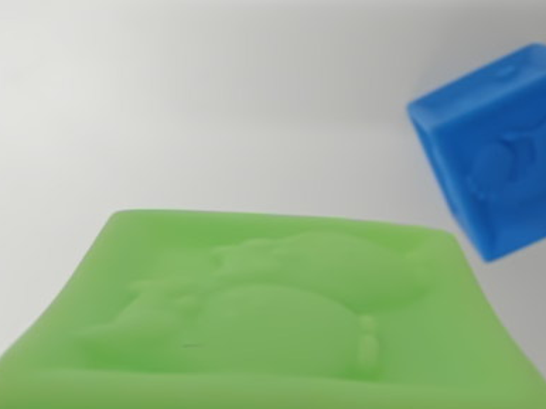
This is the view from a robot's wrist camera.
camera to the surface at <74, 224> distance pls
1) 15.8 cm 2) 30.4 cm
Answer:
2
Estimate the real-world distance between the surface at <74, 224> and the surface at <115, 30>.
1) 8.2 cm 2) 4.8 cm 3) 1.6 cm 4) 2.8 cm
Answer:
1
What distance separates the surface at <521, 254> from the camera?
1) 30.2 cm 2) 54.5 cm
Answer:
1
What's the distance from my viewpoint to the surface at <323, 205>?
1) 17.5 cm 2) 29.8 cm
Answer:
2
